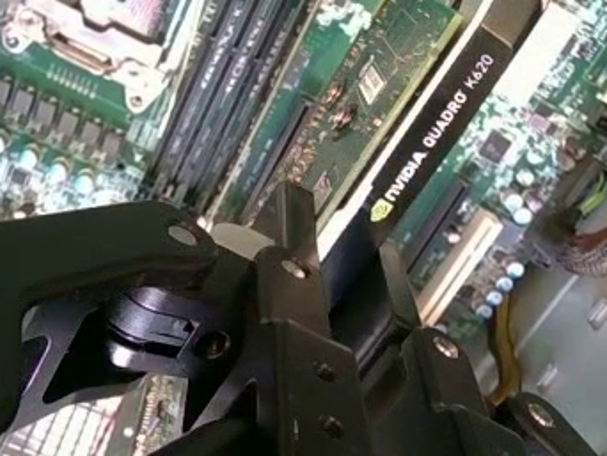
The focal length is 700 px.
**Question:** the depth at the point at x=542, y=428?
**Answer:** 0.114 m

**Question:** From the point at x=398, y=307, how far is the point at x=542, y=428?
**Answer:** 0.034 m

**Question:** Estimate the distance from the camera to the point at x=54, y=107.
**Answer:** 0.305 m

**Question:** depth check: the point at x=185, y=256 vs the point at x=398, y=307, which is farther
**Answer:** The point at x=398, y=307

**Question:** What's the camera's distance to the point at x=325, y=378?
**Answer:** 0.092 m

